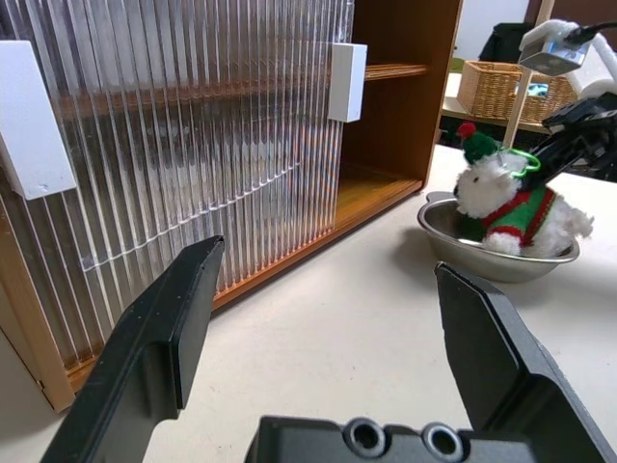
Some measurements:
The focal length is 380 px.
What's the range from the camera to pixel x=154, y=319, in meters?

I'd estimate 0.071 m.

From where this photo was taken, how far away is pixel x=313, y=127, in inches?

The camera is 12.2 in from pixel x=313, y=127.

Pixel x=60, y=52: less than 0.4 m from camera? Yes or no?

yes

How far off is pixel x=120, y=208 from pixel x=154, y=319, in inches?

It's about 6.2 in.

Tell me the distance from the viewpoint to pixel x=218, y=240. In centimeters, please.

Maybe 10.2 cm.

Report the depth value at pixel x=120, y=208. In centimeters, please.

Roughly 20.8 cm from the viewpoint.

